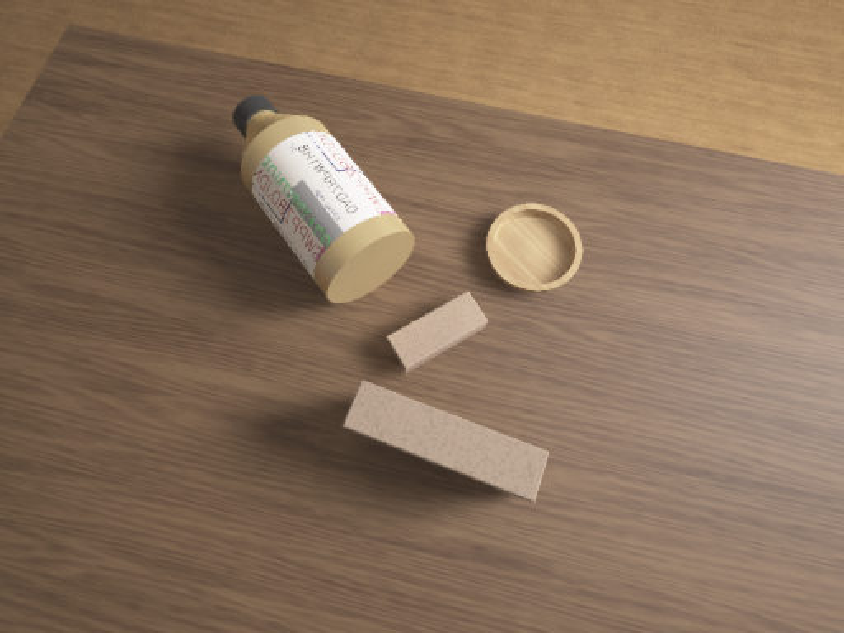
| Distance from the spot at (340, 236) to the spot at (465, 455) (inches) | 5.5 inches |
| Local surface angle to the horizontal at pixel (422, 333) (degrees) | 0° |
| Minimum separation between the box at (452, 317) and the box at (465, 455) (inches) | 0.8 inches |
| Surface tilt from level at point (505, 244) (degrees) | 1° |
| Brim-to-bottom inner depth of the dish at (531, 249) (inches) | 0.3 inches |
